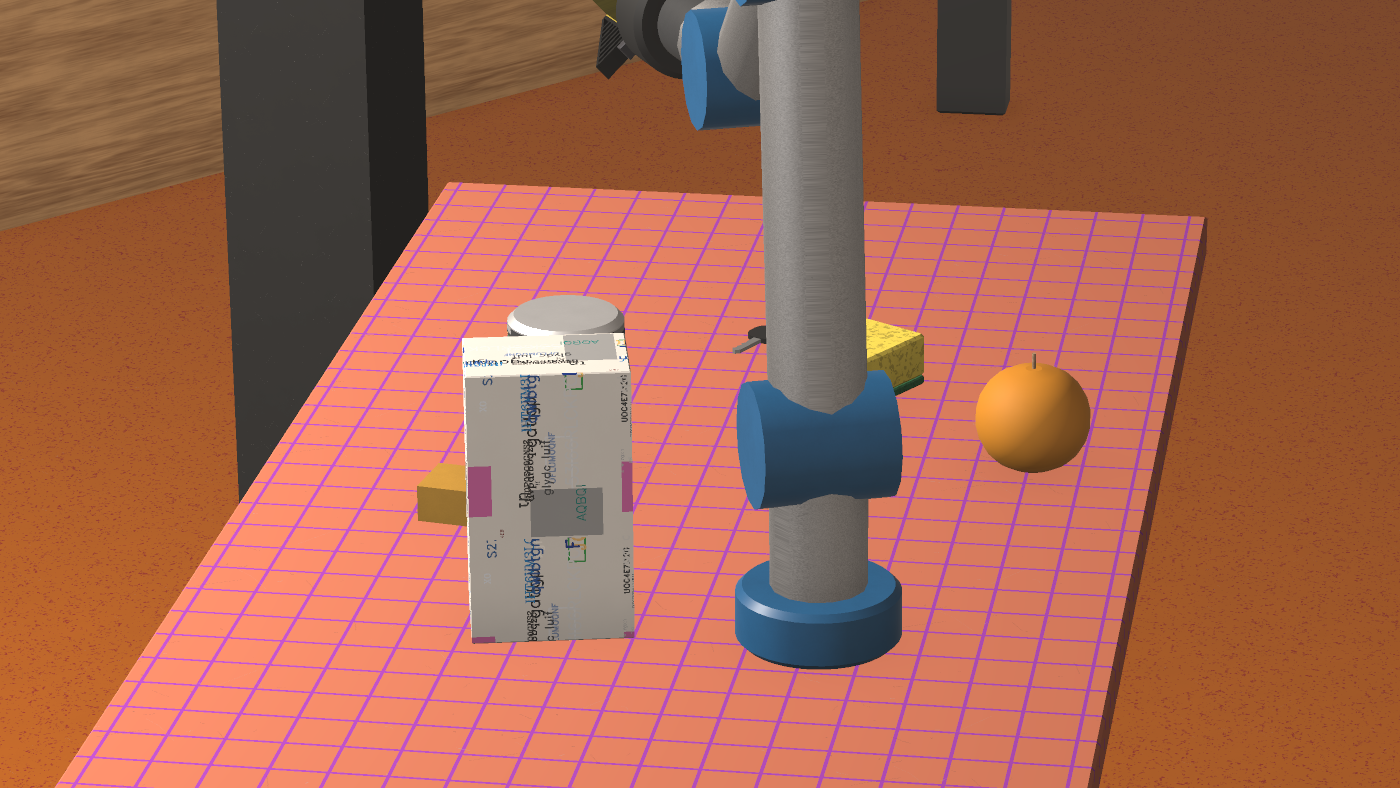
What is the direct line distance between the box seen at <549, 487> and the spot at pixel <525, 468>?
Somewhere around 0.02 m.
Could you estimate how far the box seen at <549, 487> is from the camera?
Around 2.86 m.
Give me the depth of the spot at pixel <850, 461>.
About 2.82 m.
What is the depth value of the spot at pixel <796, 459>?
Roughly 2.82 m.
